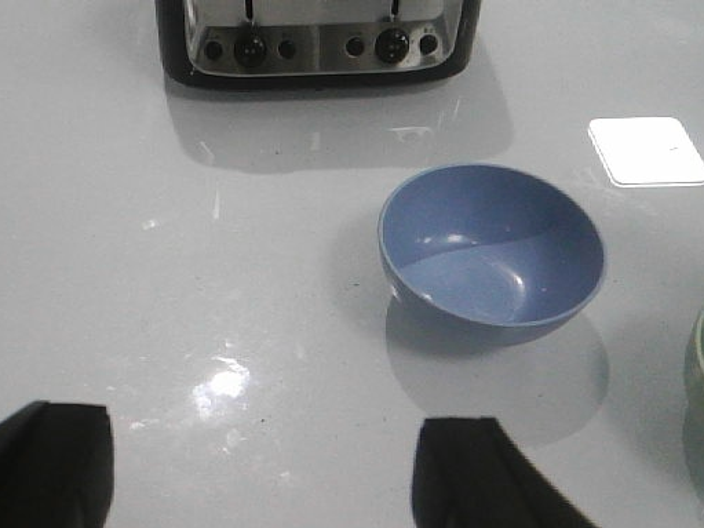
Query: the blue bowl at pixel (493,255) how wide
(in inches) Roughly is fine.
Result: I'd say 5 in.
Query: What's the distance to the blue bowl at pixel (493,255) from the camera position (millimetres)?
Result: The camera is 469 mm from the blue bowl at pixel (493,255).
